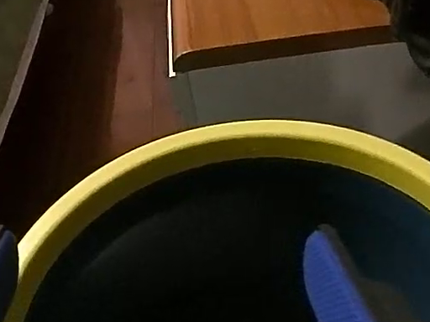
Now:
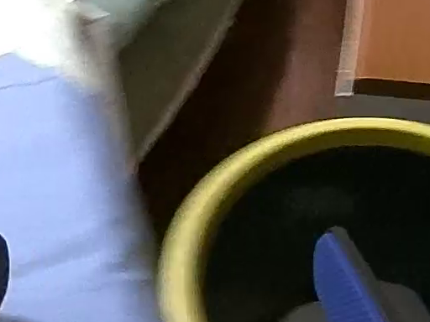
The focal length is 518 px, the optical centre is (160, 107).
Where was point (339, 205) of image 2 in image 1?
[187, 242]
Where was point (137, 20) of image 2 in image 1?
out of view
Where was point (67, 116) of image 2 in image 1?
out of view
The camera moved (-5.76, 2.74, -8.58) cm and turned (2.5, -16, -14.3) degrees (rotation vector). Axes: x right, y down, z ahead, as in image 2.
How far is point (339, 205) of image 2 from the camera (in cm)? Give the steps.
Same point in image 1: (187, 242)
Lens distortion: too large to triangulate
Estimated depth ~ 34.7 cm
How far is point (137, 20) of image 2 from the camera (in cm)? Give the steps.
Same point in image 1: out of view, so can't triangulate
Estimated depth ~ 92.2 cm
